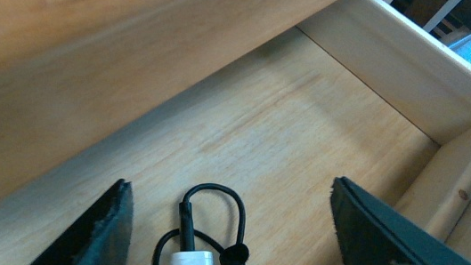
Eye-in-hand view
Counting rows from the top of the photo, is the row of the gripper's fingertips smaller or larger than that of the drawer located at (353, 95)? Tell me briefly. The row number is larger for the gripper's fingertips.
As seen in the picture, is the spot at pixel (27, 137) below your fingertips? No.
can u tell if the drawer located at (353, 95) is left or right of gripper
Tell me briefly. Right for the drawer located at (353, 95).
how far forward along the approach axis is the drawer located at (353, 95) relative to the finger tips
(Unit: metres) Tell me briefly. 0.213 meters ahead.
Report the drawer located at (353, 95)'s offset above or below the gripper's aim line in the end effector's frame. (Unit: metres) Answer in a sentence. Shift 0.073 meters down.
